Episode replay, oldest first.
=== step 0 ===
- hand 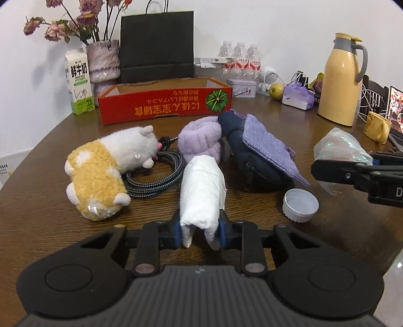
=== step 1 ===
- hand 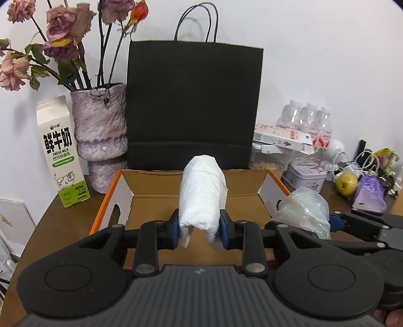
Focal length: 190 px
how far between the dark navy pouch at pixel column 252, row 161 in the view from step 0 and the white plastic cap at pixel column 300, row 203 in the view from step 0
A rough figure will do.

7 cm.

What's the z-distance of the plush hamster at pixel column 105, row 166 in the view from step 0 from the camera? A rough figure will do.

17 cm.

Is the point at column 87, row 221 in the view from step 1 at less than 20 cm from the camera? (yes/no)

No.

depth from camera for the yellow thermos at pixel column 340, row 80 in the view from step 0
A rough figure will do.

41 cm.

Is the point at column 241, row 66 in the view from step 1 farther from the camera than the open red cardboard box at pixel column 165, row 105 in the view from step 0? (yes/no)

No.

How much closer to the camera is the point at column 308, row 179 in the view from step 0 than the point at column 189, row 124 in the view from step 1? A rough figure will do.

12 cm.

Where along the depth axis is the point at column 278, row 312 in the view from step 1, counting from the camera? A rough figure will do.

4 cm.

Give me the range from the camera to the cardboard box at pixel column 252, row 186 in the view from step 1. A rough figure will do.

42 cm.

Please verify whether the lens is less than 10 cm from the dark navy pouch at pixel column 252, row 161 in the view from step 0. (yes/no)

No.

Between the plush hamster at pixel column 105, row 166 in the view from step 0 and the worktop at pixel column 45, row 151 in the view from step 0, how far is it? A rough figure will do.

28 cm.

